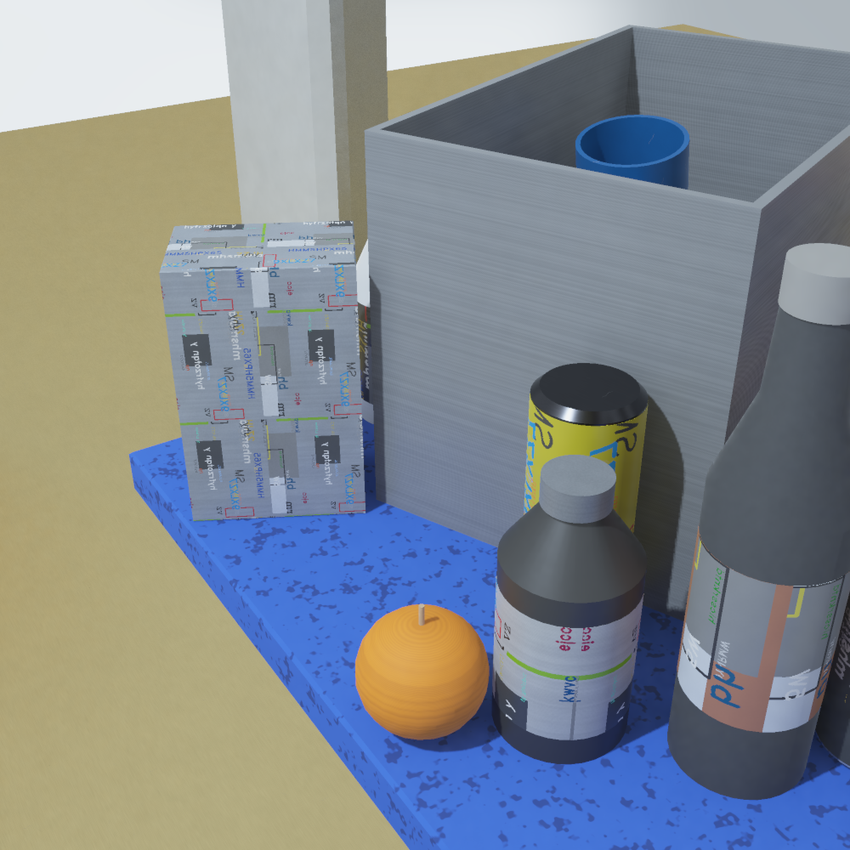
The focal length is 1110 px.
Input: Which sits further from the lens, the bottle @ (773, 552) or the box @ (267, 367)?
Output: The box.
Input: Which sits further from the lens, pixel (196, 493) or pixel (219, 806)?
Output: Pixel (219, 806).
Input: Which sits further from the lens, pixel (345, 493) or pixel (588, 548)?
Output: Pixel (345, 493).
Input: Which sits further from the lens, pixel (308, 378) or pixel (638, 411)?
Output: Pixel (308, 378).
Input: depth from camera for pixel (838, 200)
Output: Approx. 21.8 in.
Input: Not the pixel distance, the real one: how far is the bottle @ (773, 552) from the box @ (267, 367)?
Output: Approx. 11.5 in.
